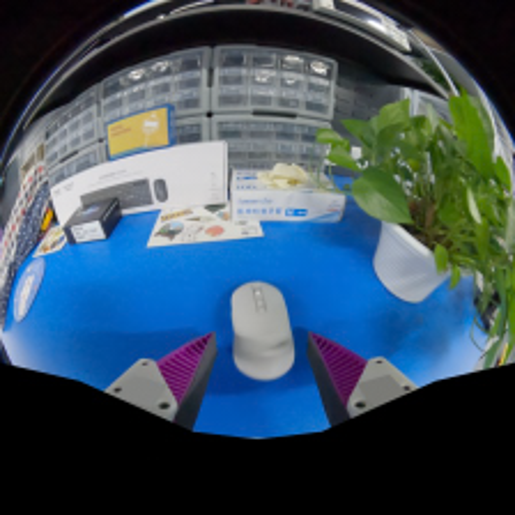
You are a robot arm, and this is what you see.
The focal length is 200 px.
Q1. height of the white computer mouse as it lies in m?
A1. It's 0.035 meters tall.

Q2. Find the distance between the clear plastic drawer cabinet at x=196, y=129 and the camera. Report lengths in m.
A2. 0.358 meters.

